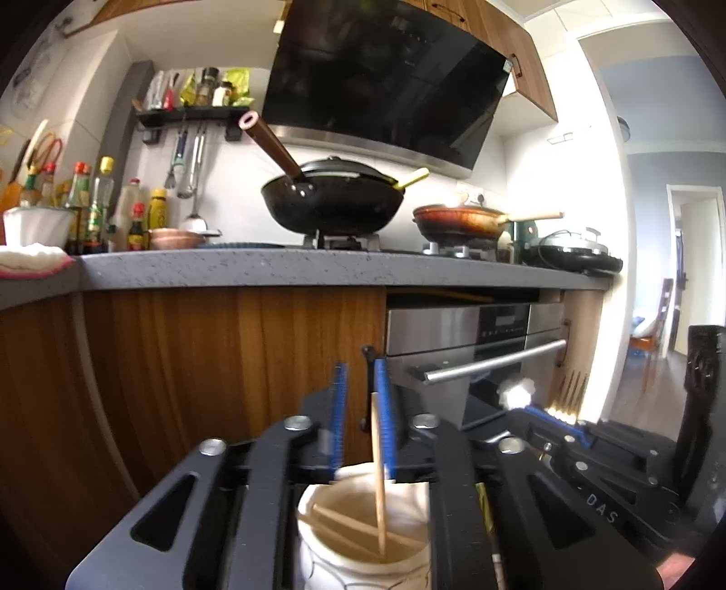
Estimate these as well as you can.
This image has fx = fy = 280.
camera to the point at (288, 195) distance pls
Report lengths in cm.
53.7 centimeters
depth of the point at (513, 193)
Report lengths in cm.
124.7 centimeters
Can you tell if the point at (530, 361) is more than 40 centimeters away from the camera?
yep
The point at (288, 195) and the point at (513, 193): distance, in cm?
123.3 centimeters
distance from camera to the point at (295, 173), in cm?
46.2 centimeters
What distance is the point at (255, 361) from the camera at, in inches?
14.0 inches
